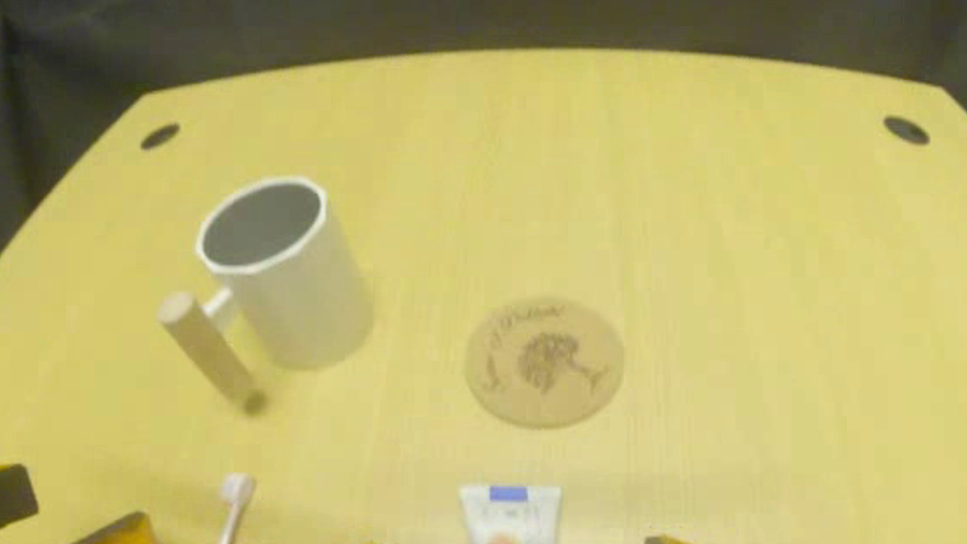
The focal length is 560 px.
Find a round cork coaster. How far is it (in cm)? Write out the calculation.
Location: (547, 346)
Edge pixels: (467, 361), (622, 361)
Size in pixels = 622 - 467 = 155 px
Physical size ≈ 9.2 cm
Distance from the camera = focal length × physical size / size in pixels = 560 × 9.2 / 155 = 33.2 cm
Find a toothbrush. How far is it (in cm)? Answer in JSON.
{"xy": [237, 489], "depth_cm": 27.3}
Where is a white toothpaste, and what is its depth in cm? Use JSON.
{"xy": [507, 511], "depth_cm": 25.8}
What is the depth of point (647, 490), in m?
0.27
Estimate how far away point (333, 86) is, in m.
0.60
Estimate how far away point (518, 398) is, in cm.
30.9
